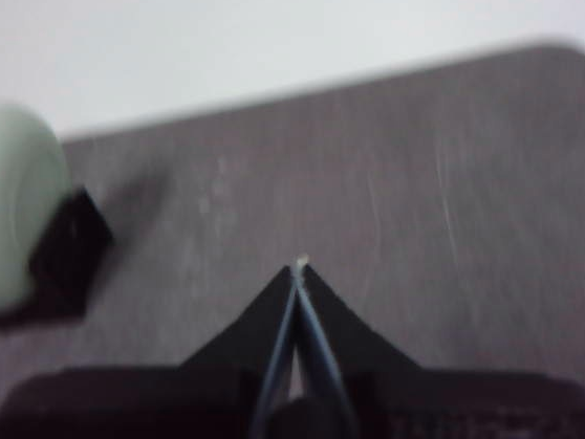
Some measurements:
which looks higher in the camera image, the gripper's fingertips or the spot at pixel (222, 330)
the gripper's fingertips
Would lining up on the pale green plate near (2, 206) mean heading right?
no
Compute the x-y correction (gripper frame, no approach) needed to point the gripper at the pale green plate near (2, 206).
left 22.6 centimeters, down 7.4 centimeters
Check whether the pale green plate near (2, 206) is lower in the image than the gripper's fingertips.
no
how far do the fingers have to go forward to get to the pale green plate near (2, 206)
about 21.8 centimeters
